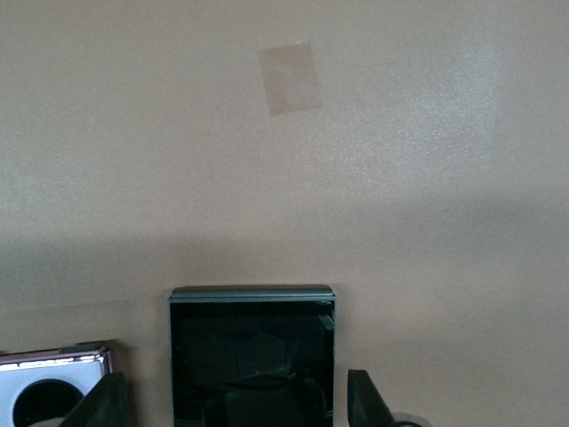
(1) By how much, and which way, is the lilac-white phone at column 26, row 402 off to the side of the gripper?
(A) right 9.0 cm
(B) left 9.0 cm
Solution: (B)
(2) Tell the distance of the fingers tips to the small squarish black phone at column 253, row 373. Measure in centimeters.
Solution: 0.7 cm.
